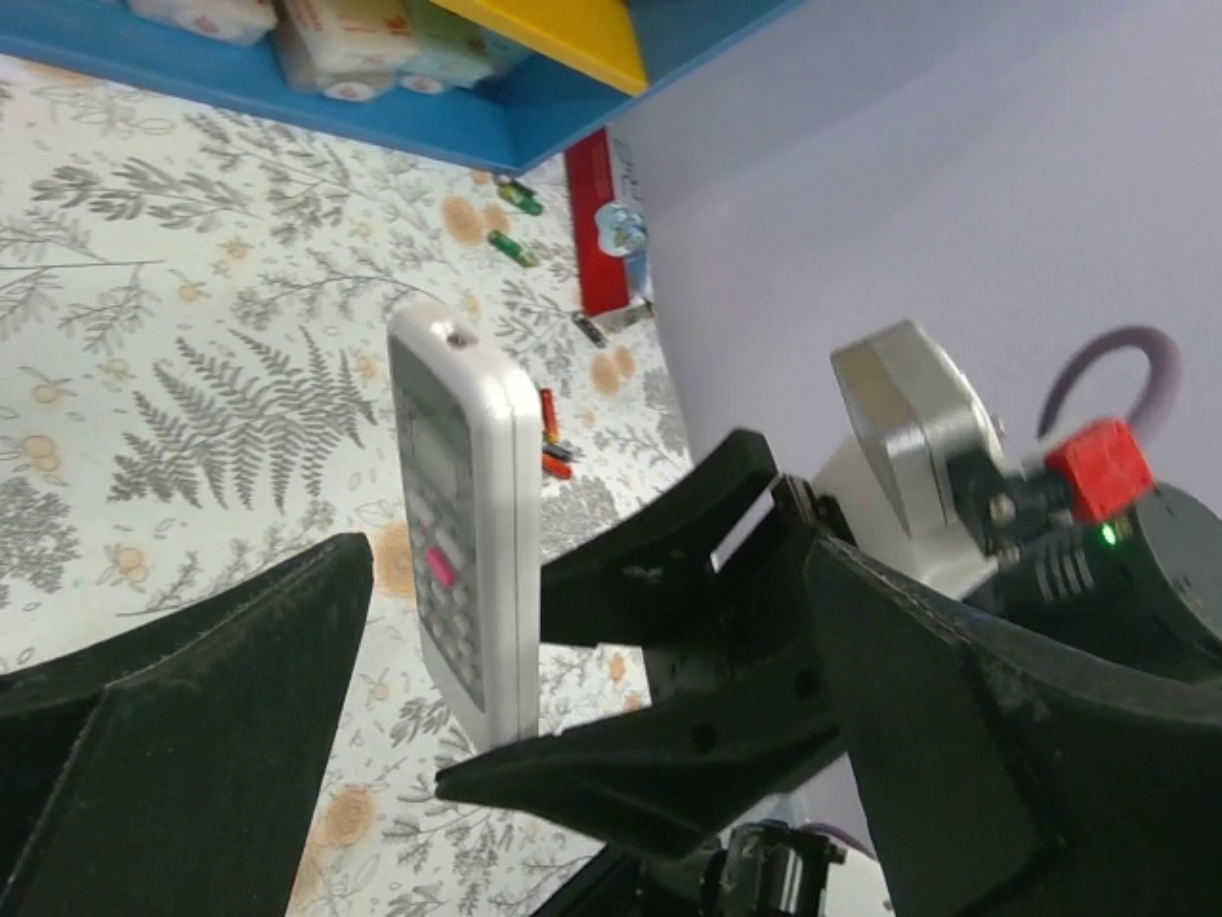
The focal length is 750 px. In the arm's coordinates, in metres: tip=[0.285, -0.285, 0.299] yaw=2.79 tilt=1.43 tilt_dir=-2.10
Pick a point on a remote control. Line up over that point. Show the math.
Remote control: at (468, 419)
Spot straight below the gripper: (47, 692)
Offset right in the image: about -0.022 m (as if seen from straight overhead; perspective puts the point's pixel right of the landing spot)
Offset up in the image: about 0.026 m
Image right, in the arm's axes = (cos(yaw), sin(yaw)) = (cos(2.79), sin(2.79)) = (-0.939, 0.344)
Image up, in the arm's axes = (-sin(yaw), cos(yaw)) = (-0.344, -0.939)
Move = offset right * image right + offset up * image up = -0.022 * (-0.939, 0.344) + 0.026 * (-0.344, -0.939) = (0.012, -0.032) m
New position = tip + move = (0.285, -0.285) + (0.012, -0.032) = (0.297, -0.317) m
Distance to move = sqrt(0.012^2 + (-0.032)^2) = 0.034 m
Lined up already (within 0.02 m)? 0.034 >= 0.02, so no
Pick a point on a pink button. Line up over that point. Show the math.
Pink button: at (440, 562)
Spot straight below the gripper: (47, 692)
Offset right in the image: about 0.012 m
Offset up in the image: about 0.014 m
Image right, in the arm's axes = (cos(yaw), sin(yaw)) = (cos(2.79), sin(2.79)) = (-0.939, 0.344)
Image up, in the arm's axes = (-sin(yaw), cos(yaw)) = (-0.344, -0.939)
Move = offset right * image right + offset up * image up = 0.012 * (-0.939, 0.344) + 0.014 * (-0.344, -0.939) = (-0.016, -0.009) m
New position = tip + move = (0.285, -0.285) + (-0.016, -0.009) = (0.269, -0.294) m
Distance to move = sqrt((-0.016)^2 + (-0.009)^2) = 0.018 m
Lined up already (within 0.02 m)? 0.018 < 0.02, so yes
